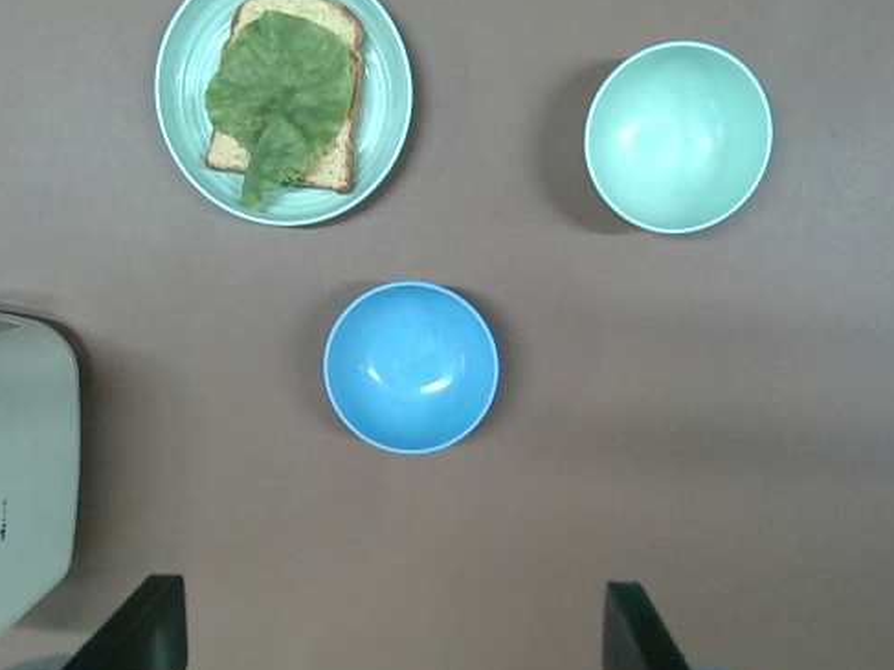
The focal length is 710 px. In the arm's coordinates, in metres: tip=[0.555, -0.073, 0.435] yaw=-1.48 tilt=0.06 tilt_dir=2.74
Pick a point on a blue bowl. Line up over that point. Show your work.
Blue bowl: pixel (412, 362)
Going straight down, the gripper lands at: (443, 354)
Offset right in the picture ≈ -0.026 m
Offset up in the picture ≈ -0.007 m
Picture right, in the arm's axes = (cos(yaw), sin(yaw)) = (cos(-1.48), sin(-1.48)) = (0.091, -0.996)
Picture up, in the arm's axes = (-sin(yaw), cos(yaw)) = (0.996, 0.091)
Move = offset right × picture right + offset up × picture up = -0.026 × (0.091, -0.996) + (-0.007) × (0.996, 0.091) = (-0.009, 0.025) m
New position = tip + move = (0.555, -0.073) + (-0.009, 0.025) = (0.546, -0.048) m
Distance to move = √((-0.009)² + 0.025²) = 0.027 m
Lined up already (within 0.02 m)? 0.027 ≥ 0.02, so no
